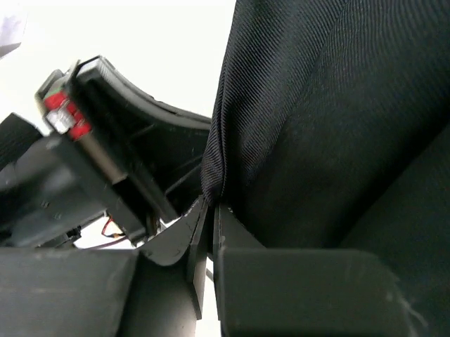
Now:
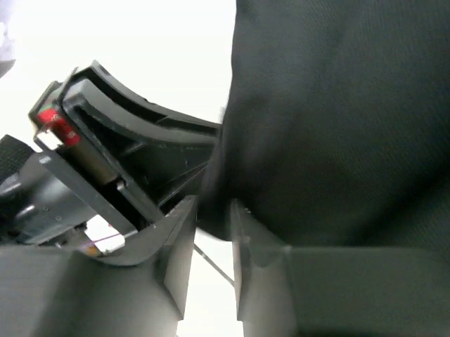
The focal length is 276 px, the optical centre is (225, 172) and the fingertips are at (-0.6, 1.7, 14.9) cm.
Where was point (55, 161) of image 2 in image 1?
[63, 147]
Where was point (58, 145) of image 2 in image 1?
[68, 129]
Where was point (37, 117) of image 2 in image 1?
[44, 101]
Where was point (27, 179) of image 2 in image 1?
[26, 171]
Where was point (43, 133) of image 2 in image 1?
[53, 114]
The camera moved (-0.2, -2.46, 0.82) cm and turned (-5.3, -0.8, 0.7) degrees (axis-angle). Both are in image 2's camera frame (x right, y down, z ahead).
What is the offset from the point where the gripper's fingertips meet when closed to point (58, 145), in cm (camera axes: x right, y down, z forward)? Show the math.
Match in image 1: (68, 129)
Lens distortion: small
With the camera's turn undone = (68, 129) rotated by (5.3, 0.8, -0.7) degrees = (70, 105)
Shift in y = 105 - 145 = -40 px
Pixels from centre = 105 - 172 = -67 px
Depth = (focal length × move down - pixels from centre × move ahead) / shift = (276 × (-2.46) - (-67) × 0.82) / (-40) = (-678.96 - (-54.94)) / (-40) = -624.02 / (-40) = 15.6 cm
Right of the camera ≈ -9.6 cm
Down from the camera ≈ -1.5 cm
From the fingertips = (right, down, depth) - fingertips = (-9.6, -1.5, 15.6) - (-0.6, 1.7, 14.9) = (-9.0, -3.2, 0.7) cm
If I closed now, would that point be between the fingertips? no
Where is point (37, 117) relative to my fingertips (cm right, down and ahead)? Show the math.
Match in image 1: (44, 101)
Lens distortion: small
With the camera's turn undone = (44, 101) rotated by (5.3, 0.8, -0.7) degrees = (43, 76)
Shift in y = 76 - 117 = -41 px
Pixels from centre = 76 - 172 = -96 px
Depth = (focal length × move down - pixels from centre × move ahead) / shift = (276 × (-2.46) - (-96) × 0.82) / (-41) = (-678.96 - (-78.72)) / (-41) = -600.24 / (-41) = 14.6 cm
Right of the camera ≈ -10.1 cm
Down from the camera ≈ -3.0 cm
From the fingertips = (right, down, depth) - fingertips = (-10.1, -3.0, 14.6) - (-0.6, 1.7, 14.9) = (-9.5, -4.7, -0.3) cm
If I closed now, would that point be between the fingertips? no
